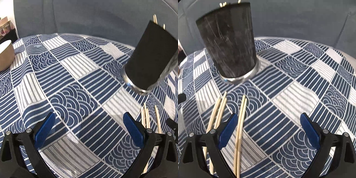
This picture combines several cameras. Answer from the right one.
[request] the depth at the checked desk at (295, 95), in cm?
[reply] 16 centimeters or so.
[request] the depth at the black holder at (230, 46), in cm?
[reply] 12 centimeters or so.
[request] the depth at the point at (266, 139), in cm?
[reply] 12 centimeters or so.
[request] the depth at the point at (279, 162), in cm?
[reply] 10 centimeters or so.
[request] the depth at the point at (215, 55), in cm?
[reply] 12 centimeters or so.
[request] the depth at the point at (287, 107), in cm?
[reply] 15 centimeters or so.
